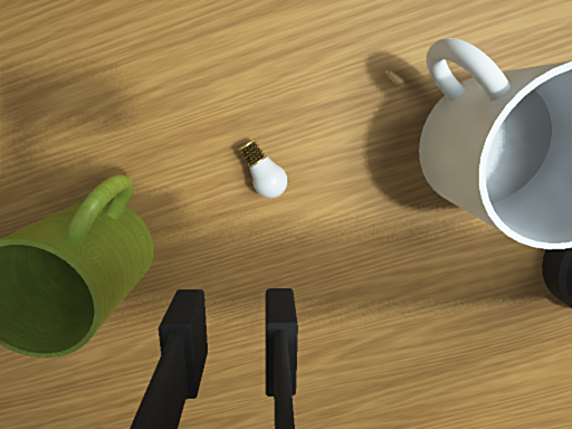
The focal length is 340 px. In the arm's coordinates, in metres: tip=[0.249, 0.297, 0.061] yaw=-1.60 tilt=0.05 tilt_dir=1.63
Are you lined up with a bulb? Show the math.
Bulb: pixel (264, 171)
Going straight down, the gripper lands at: (264, 198)
Offset right in the image ≈ 0.001 m
Offset up in the image ≈ 0.024 m
Image right, in the arm's axes = (cos(yaw), sin(yaw)) = (cos(-1.60), sin(-1.60)) = (-0.029, -1.000)
Image up, in the arm's axes = (-sin(yaw), cos(yaw)) = (1.000, -0.029)
Move = offset right * image right + offset up * image up = 0.001 * (-0.029, -1.000) + 0.024 * (1.000, -0.029) = (0.024, -0.002) m
Goal = tip + move = (0.249, 0.297) + (0.024, -0.002) = (0.273, 0.295) m
Distance to move = sqrt(0.024^2 + (-0.002)^2) = 0.024 m
Lined up (within 0.02 m)? 0.024 >= 0.02, so no
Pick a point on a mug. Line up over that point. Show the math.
Mug: pixel (54, 288)
Going straight down, the gripper lands at: (264, 198)
Offset right in the image ≈ -0.145 m
Offset up in the image ≈ -0.060 m
Image right, in the arm's axes = (cos(yaw), sin(yaw)) = (cos(-1.60), sin(-1.60)) = (-0.029, -1.000)
Image up, in the arm's axes = (-sin(yaw), cos(yaw)) = (1.000, -0.029)
Move = offset right * image right + offset up * image up = -0.145 * (-0.029, -1.000) + (-0.060) * (1.000, -0.029) = (-0.056, 0.147) m
Goal = tip + move = (0.249, 0.297) + (-0.056, 0.147) = (0.193, 0.444) m
Distance to move = sqrt((-0.056)^2 + 0.147^2) = 0.157 m
Already lined up (within 0.02 m)? 0.157 >= 0.02, so no
